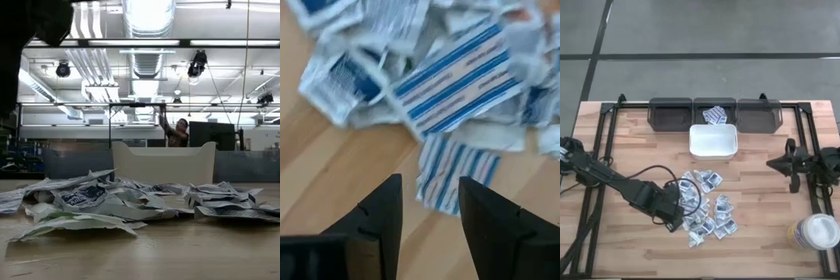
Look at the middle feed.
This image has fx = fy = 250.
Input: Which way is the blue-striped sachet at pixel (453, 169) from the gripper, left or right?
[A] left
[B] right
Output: [B] right
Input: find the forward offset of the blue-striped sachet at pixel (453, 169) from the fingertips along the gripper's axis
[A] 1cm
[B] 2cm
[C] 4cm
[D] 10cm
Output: [D] 10cm
